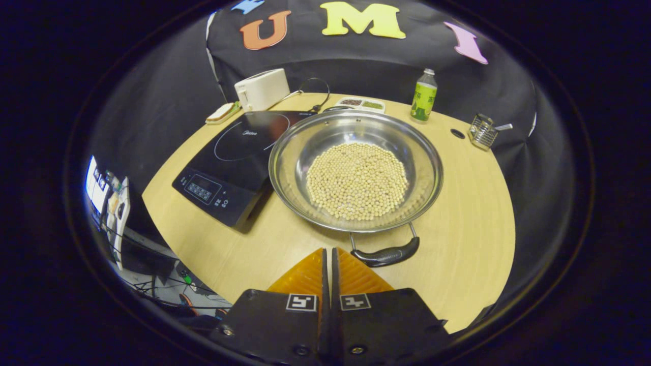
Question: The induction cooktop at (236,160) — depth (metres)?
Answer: 0.277 m

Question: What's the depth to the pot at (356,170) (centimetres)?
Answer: 29.2 cm

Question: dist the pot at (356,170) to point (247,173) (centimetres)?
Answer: 19.3 cm

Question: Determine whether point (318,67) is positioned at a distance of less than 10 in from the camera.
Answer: no

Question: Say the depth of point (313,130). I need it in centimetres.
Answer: 31.1 cm

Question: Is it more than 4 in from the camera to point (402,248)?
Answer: yes

